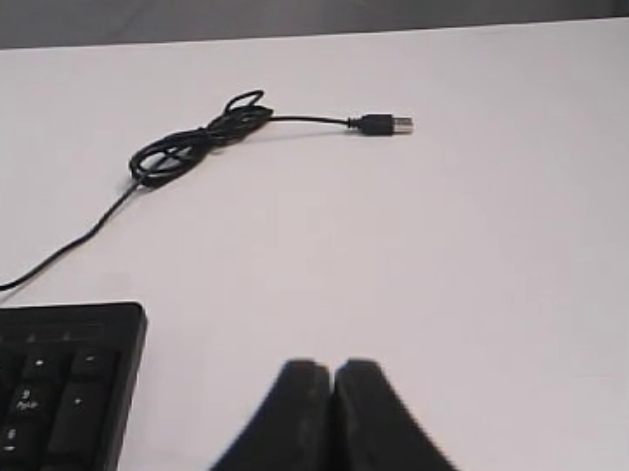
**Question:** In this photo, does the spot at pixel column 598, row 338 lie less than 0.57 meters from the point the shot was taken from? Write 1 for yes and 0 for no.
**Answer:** 1

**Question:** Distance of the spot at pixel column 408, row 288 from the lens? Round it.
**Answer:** about 41 centimeters

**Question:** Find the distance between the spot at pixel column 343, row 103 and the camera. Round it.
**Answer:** about 58 centimeters

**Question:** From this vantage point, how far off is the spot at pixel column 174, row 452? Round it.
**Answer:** about 34 centimeters

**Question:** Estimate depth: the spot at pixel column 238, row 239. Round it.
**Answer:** about 45 centimeters

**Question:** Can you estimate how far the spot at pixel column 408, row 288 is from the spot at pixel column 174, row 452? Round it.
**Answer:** about 14 centimeters

